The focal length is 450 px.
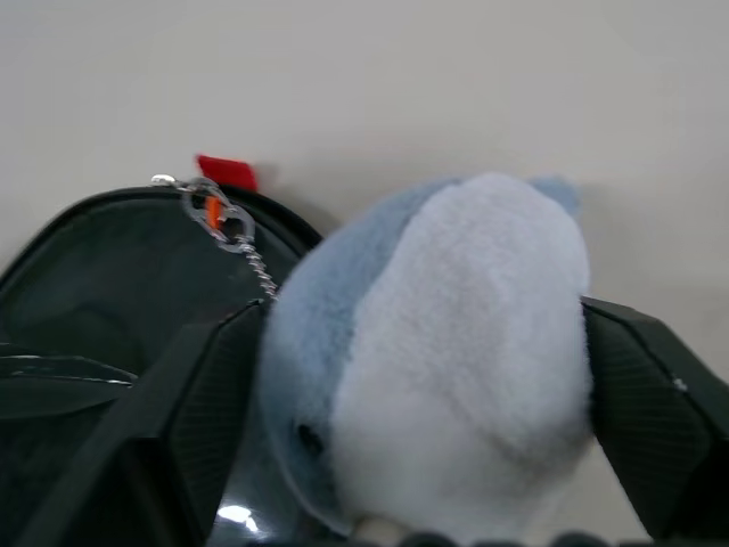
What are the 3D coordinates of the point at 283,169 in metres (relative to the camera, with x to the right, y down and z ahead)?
(-0.032, -0.044, 0.191)

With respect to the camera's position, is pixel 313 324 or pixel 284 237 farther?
pixel 284 237

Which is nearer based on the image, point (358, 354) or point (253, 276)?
point (358, 354)

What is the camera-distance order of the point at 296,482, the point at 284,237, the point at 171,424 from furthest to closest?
the point at 284,237, the point at 296,482, the point at 171,424

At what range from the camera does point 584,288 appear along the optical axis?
0.304 feet

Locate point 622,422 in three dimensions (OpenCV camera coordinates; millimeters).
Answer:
(45, 25, 75)

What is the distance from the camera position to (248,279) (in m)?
0.160

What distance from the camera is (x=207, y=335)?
0.076 meters

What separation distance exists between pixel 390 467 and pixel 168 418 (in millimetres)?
38

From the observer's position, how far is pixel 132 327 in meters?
0.172

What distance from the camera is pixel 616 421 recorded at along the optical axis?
77mm

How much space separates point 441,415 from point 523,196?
4.6 cm

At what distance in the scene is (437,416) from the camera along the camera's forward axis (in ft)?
0.248

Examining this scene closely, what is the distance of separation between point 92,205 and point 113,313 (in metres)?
0.050

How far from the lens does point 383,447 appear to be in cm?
7.6

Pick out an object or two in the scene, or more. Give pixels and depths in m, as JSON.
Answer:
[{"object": "blue-and-white plush toy", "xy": [444, 354], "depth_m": 0.076}]

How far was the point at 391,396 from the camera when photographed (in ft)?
0.248
